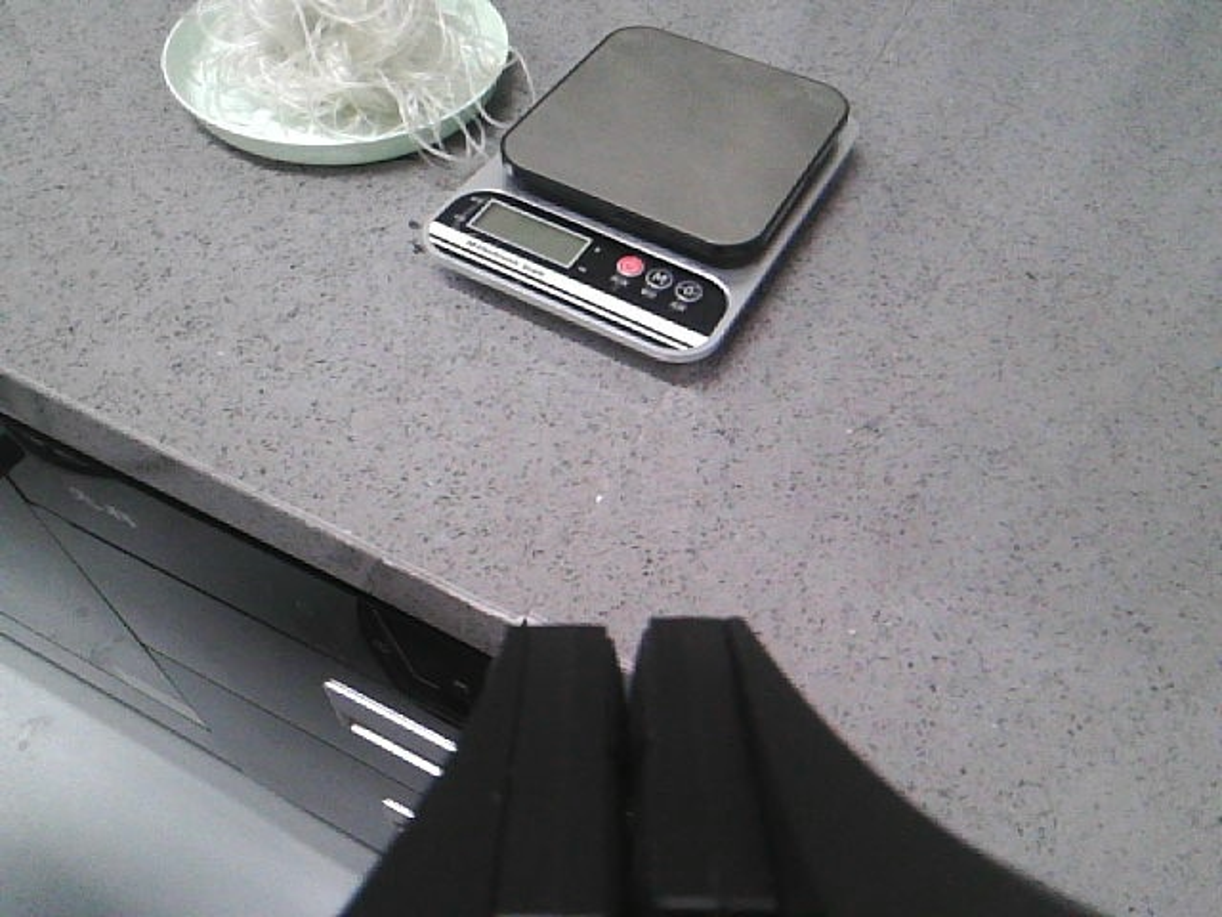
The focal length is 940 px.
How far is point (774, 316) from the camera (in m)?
0.432
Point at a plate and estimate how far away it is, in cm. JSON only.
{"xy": [256, 132], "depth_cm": 47.9}
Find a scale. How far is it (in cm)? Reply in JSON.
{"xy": [646, 195], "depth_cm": 42.6}
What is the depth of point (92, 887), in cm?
102.9
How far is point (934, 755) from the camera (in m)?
0.311
